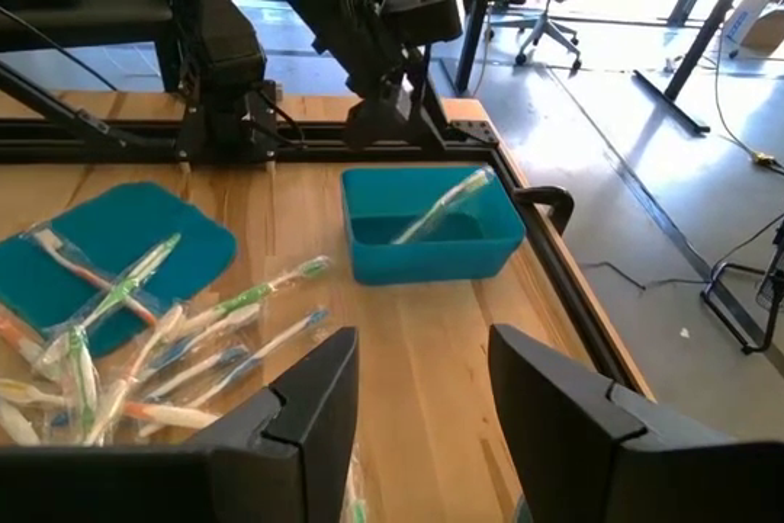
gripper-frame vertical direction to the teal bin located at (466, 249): down
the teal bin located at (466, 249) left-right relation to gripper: right
